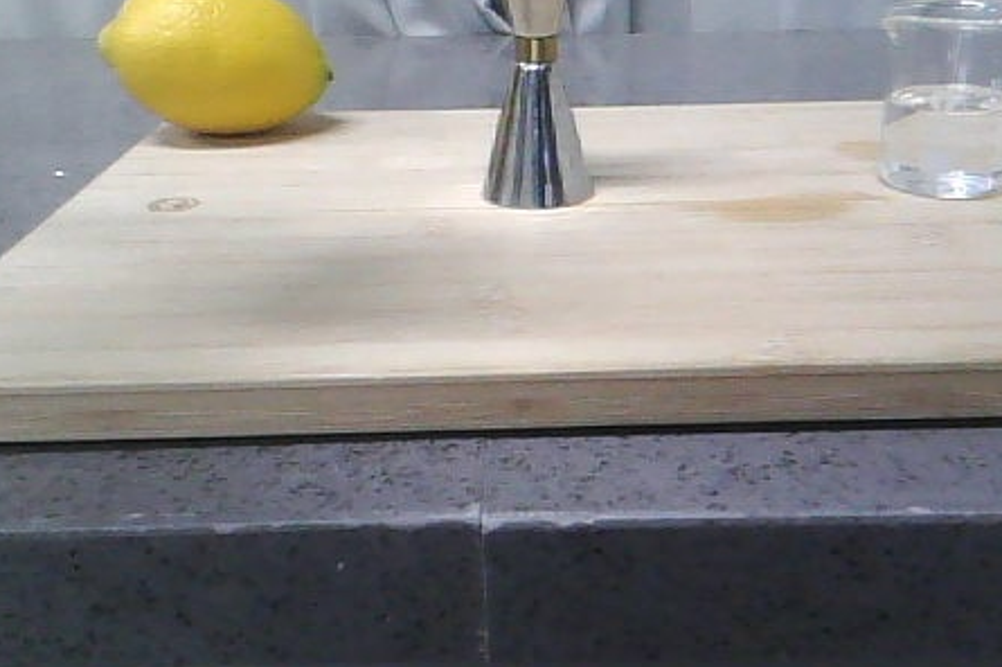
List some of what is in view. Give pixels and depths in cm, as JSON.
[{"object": "glass measuring beaker", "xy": [944, 136], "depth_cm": 37.3}, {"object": "yellow lemon", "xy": [210, 55], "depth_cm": 43.7}]
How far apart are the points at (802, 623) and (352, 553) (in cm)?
10.3
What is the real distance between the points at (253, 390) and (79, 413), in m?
0.043
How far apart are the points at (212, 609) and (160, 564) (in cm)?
1.6
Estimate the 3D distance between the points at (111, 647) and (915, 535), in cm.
18.4
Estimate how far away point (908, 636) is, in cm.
25.5
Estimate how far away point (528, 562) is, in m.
0.246
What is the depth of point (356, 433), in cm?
27.0
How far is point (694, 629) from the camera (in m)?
0.253
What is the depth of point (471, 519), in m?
0.245
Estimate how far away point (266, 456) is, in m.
0.269
